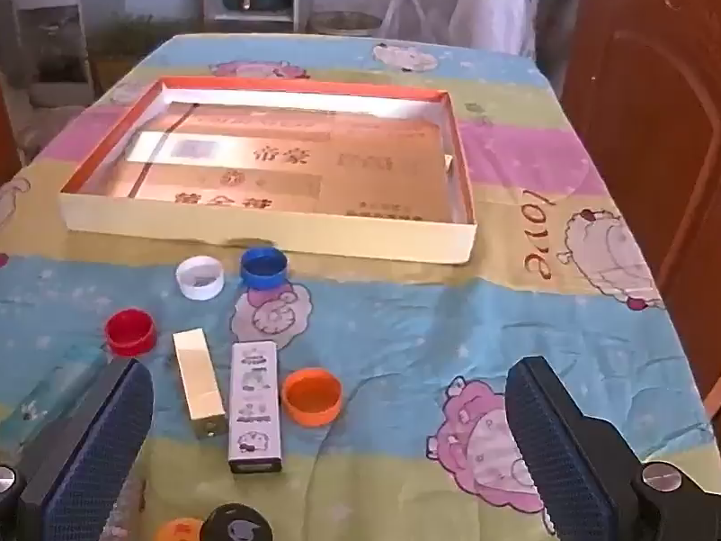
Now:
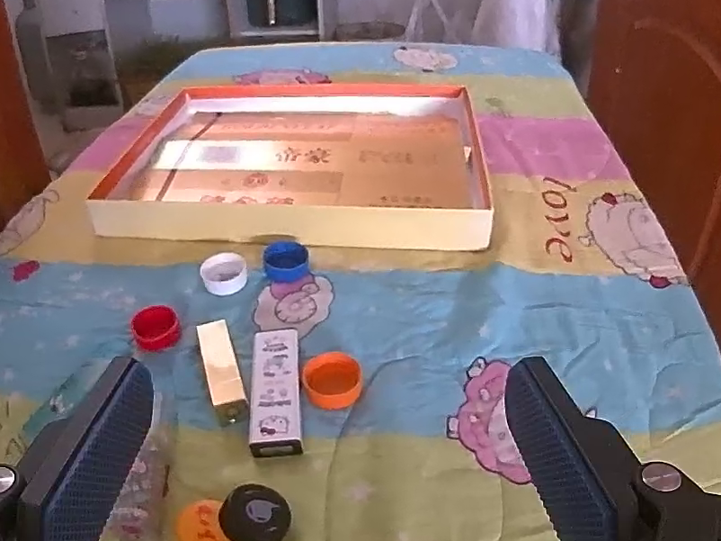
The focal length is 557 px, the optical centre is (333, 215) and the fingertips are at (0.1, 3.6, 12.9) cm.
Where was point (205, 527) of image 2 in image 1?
out of view
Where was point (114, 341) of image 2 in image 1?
[86, 345]
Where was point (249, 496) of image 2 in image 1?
[231, 516]
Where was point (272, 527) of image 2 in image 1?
out of view
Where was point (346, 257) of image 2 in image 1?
[324, 266]
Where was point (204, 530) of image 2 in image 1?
out of view
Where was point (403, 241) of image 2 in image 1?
[382, 251]
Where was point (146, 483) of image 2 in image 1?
[124, 499]
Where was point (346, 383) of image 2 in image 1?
[325, 400]
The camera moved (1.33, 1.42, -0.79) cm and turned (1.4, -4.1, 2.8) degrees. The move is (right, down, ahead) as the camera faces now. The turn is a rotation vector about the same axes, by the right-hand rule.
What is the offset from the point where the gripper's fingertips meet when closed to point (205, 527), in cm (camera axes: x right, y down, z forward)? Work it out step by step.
Same point in image 1: out of view, so can't triangulate
Depth by eye ≈ 20.6 cm
Right of the camera ≈ -5.4 cm
Down from the camera ≈ 13.2 cm
Offset = (right, down, depth) - fingertips = (-5.4, 13.2, 20.6) - (0.1, 3.6, 12.9) = (-5.5, 9.6, 7.7) cm
Between the fingers? no
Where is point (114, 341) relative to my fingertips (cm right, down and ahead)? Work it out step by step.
Same point in image 1: (86, 345)
Lens distortion: too large to triangulate
Depth by eye ≈ 31.4 cm
Right of the camera ≈ -13.3 cm
Down from the camera ≈ 7.6 cm
Offset = (right, down, depth) - fingertips = (-13.3, 7.6, 31.4) - (0.1, 3.6, 12.9) = (-13.4, 4.0, 18.5) cm
Between the fingers? no
